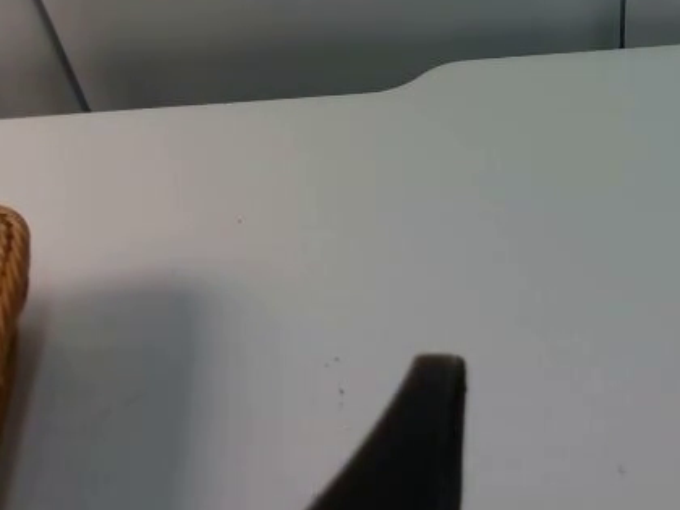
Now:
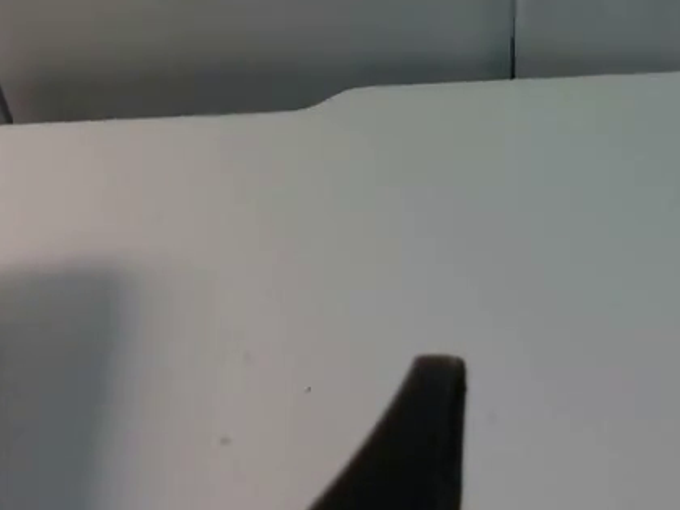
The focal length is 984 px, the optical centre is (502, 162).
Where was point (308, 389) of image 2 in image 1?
hidden
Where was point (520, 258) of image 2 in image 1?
[640, 265]
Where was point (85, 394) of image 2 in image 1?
[162, 426]
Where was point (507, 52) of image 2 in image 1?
[615, 17]
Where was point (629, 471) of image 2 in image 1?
out of view
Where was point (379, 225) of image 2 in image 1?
[479, 225]
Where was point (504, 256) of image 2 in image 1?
[621, 263]
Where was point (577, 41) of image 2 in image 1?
out of view
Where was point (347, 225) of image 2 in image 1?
[443, 225]
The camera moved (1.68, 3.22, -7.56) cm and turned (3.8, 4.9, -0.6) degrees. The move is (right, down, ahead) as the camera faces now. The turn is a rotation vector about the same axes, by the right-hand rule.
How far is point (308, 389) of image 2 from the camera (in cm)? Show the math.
In image 1: hidden, so can't triangulate
Depth ~ 52.9 cm
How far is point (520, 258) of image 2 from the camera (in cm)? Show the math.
In image 1: (640, 265)
Lens distortion: small
Without the rotation = (640, 265) rotated by (-3.8, -4.9, 0.6) degrees = (554, 331)
Shift in y = 331 - 258 = 73 px
Pixels from centre = 331 - 162 = 169 px
Depth = (focal length * move down - pixels from centre * move ahead) / shift = (984 * 3.22 - 169 * (-7.56)) / 73 = (3168.48 - (-1277.64)) / 73 = 4446.12 / 73 = 60.9 cm
